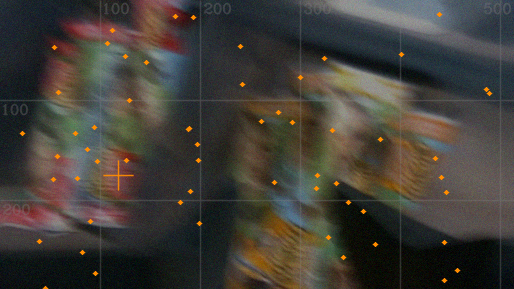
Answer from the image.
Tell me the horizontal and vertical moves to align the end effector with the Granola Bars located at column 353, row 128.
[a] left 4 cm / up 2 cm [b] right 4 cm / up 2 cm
b

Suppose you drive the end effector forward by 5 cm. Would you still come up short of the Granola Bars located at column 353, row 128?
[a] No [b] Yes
a

